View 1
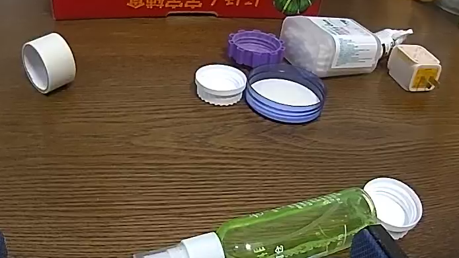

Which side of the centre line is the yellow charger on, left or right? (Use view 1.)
right
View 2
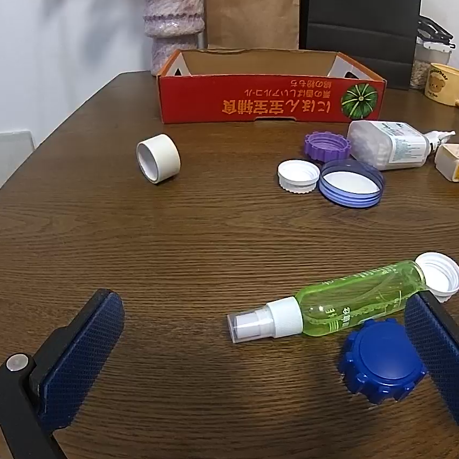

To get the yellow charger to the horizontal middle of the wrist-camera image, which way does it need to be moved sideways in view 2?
left
